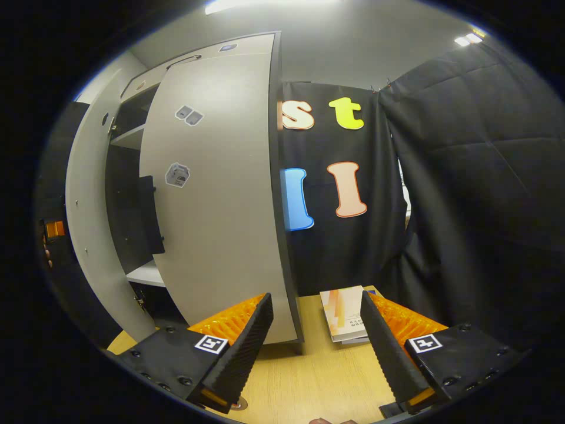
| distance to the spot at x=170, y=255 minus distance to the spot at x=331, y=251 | -57.8 centimeters. |
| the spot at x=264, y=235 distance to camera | 33.7 centimeters. |
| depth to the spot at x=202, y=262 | 32.5 centimeters. |
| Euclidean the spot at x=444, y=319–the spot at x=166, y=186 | 115.1 centimeters. |
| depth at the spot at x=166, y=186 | 29.3 centimeters. |
